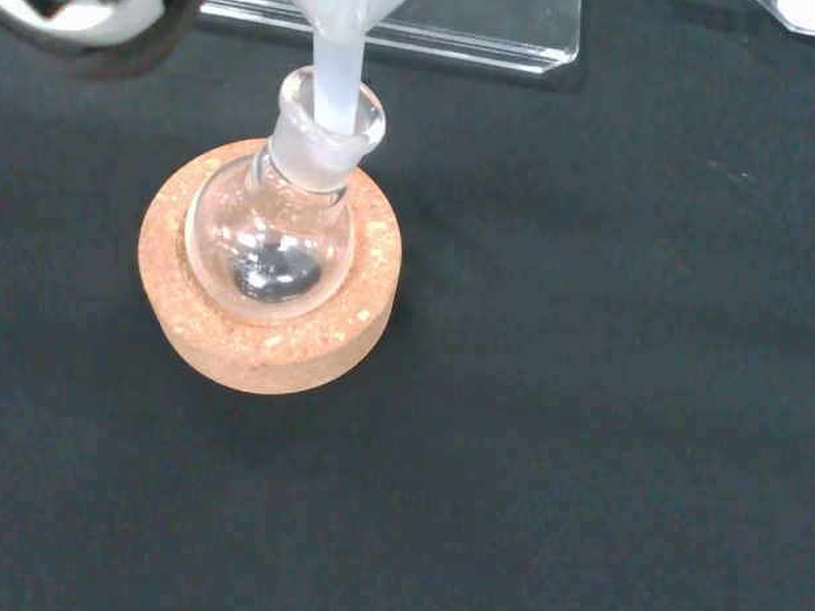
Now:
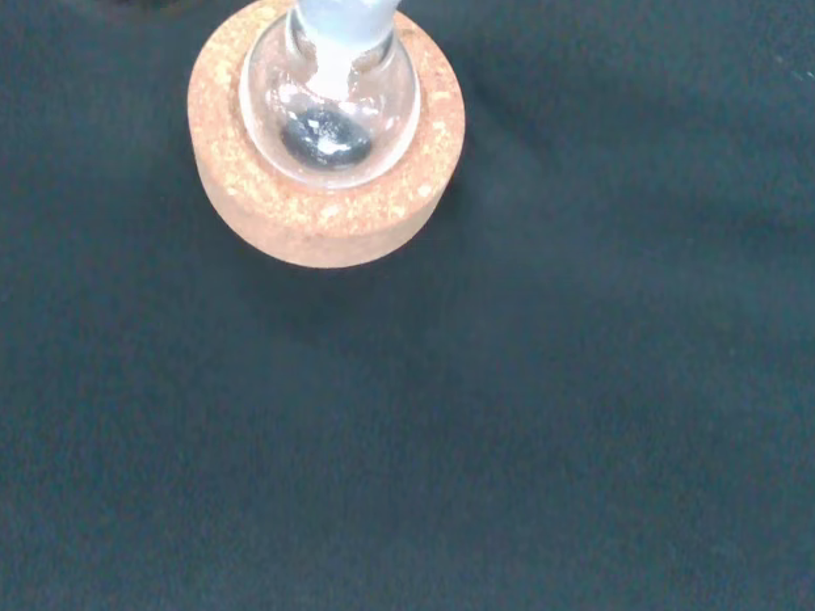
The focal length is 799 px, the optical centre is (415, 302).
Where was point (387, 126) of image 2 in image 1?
[328, 256]
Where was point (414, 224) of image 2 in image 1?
[360, 347]
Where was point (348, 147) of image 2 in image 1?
[290, 279]
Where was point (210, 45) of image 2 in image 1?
[160, 196]
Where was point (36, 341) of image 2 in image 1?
out of view
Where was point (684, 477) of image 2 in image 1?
[648, 584]
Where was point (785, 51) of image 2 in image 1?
[717, 156]
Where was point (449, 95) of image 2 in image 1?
[385, 224]
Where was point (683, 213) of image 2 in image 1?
[627, 316]
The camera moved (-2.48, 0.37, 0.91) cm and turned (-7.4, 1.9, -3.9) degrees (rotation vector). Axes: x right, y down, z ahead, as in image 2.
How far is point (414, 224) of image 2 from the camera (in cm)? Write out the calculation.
Match in image 1: (360, 347)
Lens distortion: small
Without the rotation = (360, 347) rotated by (7.4, -1.9, 3.9) degrees = (334, 239)
Shift in x = 334 − 414 = -80 px
Pixels from centre = 334 − 415 = -81 px
Depth = (focal length × move right − pixels from centre × move ahead) ÷ shift = (799 × (-2.48) − (-81) × 0.91) ÷ (-80) = (-1981.52 − (-73.71)) ÷ (-80) = -1907.81 ÷ (-80) = 23.8 cm
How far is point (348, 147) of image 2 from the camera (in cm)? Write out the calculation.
Match in image 1: (290, 279)
Lens distortion: small
Without the rotation = (290, 279) rotated by (7.4, -1.9, 3.9) degrees = (266, 165)
Shift in x = 266 − 348 = -82 px
Pixels from centre = 266 − 415 = -149 px
Depth = (focal length × move right − pixels from centre × move ahead) ÷ shift = (799 × (-2.48) − (-149) × 0.91) ÷ (-82) = (-1981.52 − (-135.59)) ÷ (-82) = -1845.93 ÷ (-82) = 22.5 cm
